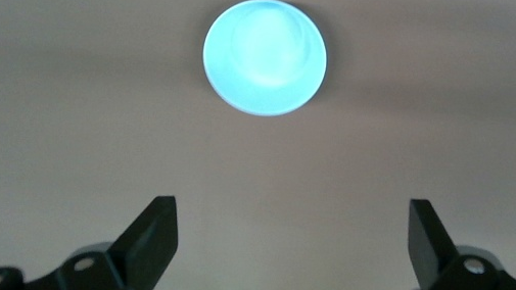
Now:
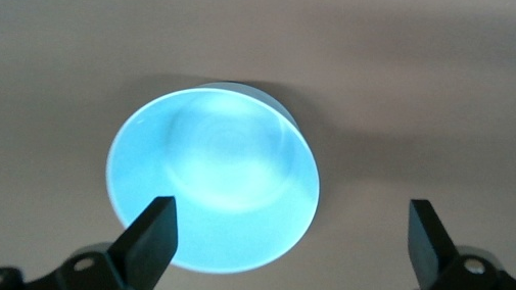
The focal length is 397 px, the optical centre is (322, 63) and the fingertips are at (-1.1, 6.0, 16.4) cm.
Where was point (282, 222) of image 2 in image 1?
[302, 88]
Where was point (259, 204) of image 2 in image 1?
[287, 81]
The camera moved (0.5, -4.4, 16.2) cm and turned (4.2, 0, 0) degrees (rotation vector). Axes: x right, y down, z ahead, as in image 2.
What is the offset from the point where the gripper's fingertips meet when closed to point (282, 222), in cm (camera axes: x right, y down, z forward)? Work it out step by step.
Same point in image 1: (302, 88)
Lens distortion: small
Without the rotation = (302, 88) rotated by (-4.2, 0, 0) degrees = (302, 117)
Parallax in y = 117 - 222 = -105 px
Pixels from centre = 117 - 63 = 54 px
Depth = (focal length * move down - pixels from centre * move ahead) / parallax = (397 * (-4.4) - 54 * 16.2) / (-105) = (-1746.8 - 874.8) / (-105) = -2621.6 / (-105) = 25.0 cm
Right of the camera = (x - centre x) * depth / focal length = (282 - 322) * 25.0 / 397 = -2.5 cm
Down from the camera = (y - centre y) * depth / focal length = (222 - 63) * 25.0 / 397 = 10.0 cm
Offset = (right, down, depth) - fingertips = (-2.5, 10.0, 25.0) - (-1.1, 6.0, 16.4) = (-1.4, 4.0, 8.6) cm
Would closing now pinch that exact spot? no
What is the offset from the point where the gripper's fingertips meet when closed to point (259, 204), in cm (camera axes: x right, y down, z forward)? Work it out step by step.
Same point in image 1: (287, 81)
Lens distortion: small
Without the rotation = (287, 81) rotated by (-4.2, 0, 0) degrees = (287, 110)
Parallax in y = 110 - 204 = -94 px
Pixels from centre = 110 - 63 = 47 px
Depth = (focal length * move down - pixels from centre * move ahead) / parallax = (397 * (-4.4) - 47 * 16.2) / (-94) = (-1746.8 - 761.4) / (-94) = -2508.2 / (-94) = 26.7 cm
Right of the camera = (x - centre x) * depth / focal length = (259 - 322) * 26.7 / 397 = -4.2 cm
Down from the camera = (y - centre y) * depth / focal length = (204 - 63) * 26.7 / 397 = 9.5 cm
Offset = (right, down, depth) - fingertips = (-4.2, 9.5, 26.7) - (-1.1, 6.0, 16.4) = (-3.1, 3.5, 10.3) cm
Would closing now pinch that exact spot? no
